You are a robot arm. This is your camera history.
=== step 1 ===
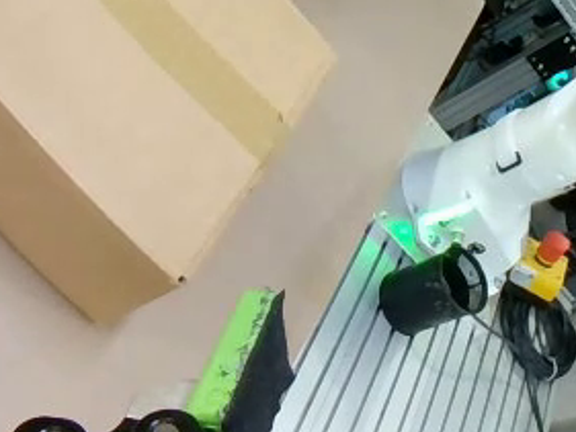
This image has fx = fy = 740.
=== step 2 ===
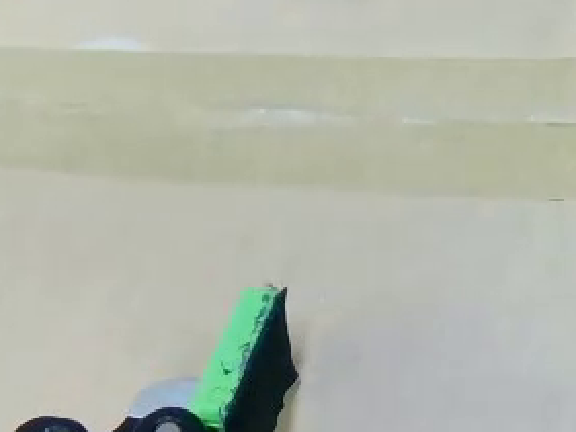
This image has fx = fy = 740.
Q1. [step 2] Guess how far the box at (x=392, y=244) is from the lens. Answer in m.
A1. 0.195

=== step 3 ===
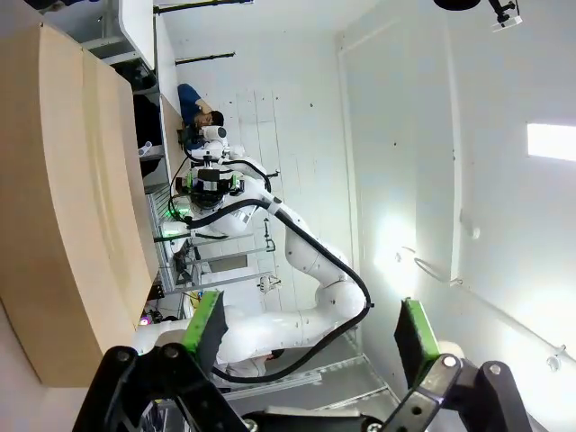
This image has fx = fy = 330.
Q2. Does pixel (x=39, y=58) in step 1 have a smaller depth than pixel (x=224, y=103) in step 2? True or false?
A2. False

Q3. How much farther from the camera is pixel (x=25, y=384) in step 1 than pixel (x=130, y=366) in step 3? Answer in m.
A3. 0.357

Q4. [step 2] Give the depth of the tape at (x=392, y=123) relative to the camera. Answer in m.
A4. 0.215

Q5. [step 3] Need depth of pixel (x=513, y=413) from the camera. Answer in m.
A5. 0.072

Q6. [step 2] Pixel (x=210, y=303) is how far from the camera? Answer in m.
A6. 0.196

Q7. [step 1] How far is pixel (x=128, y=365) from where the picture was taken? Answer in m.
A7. 0.514

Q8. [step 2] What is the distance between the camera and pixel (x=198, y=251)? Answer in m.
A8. 0.205

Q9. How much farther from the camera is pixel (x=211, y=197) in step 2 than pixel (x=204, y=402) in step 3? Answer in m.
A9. 0.130

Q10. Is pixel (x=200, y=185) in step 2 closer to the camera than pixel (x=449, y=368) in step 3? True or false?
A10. False

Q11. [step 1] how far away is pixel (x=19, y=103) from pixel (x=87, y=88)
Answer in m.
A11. 0.049

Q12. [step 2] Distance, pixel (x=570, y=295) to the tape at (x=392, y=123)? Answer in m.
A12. 0.073

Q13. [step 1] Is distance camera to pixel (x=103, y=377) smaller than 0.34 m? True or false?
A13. False

